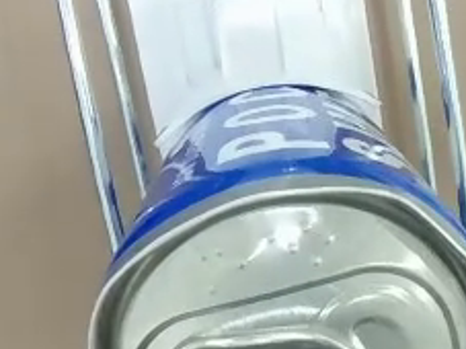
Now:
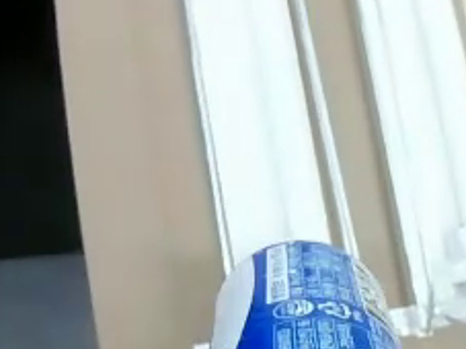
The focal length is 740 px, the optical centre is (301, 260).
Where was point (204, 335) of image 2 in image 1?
hidden
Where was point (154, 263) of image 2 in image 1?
[18, 218]
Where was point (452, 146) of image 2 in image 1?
out of view
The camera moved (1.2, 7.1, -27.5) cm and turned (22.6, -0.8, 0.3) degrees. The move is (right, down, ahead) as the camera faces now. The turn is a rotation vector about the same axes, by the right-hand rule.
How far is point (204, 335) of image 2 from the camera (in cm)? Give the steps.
In image 1: hidden, so can't triangulate
Depth ≈ 48.4 cm
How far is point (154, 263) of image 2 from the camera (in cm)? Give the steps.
In image 1: (18, 218)
Lens distortion: too large to triangulate
Depth ≈ 48.4 cm
